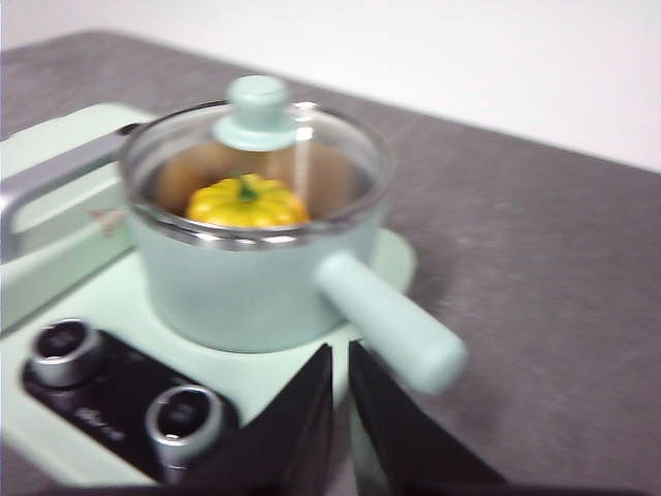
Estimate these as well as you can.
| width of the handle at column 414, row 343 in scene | 2.9cm. |
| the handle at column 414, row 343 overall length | 8.6cm. |
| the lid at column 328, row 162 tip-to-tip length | 15.8cm. |
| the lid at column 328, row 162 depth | 32.4cm. |
